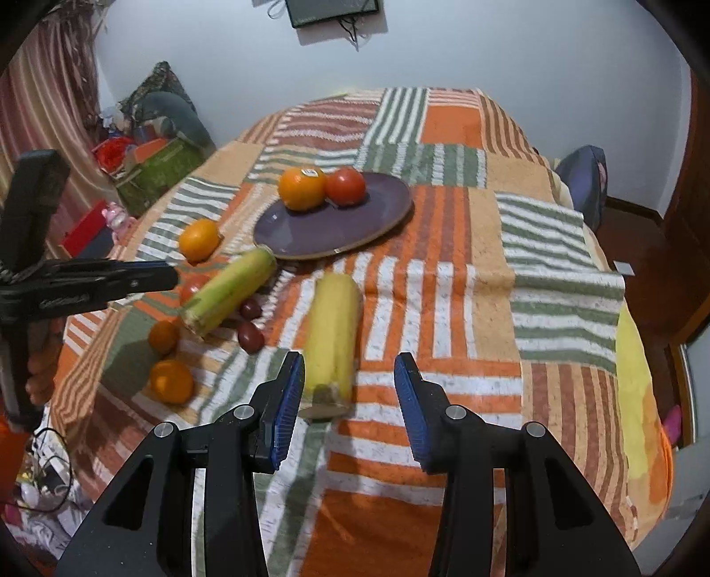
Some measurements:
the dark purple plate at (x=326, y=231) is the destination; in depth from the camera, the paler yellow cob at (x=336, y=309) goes farther
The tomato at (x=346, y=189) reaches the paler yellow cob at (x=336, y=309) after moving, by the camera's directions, 0.6 centimetres to the left, 13.5 centimetres down and 12.3 centimetres back.
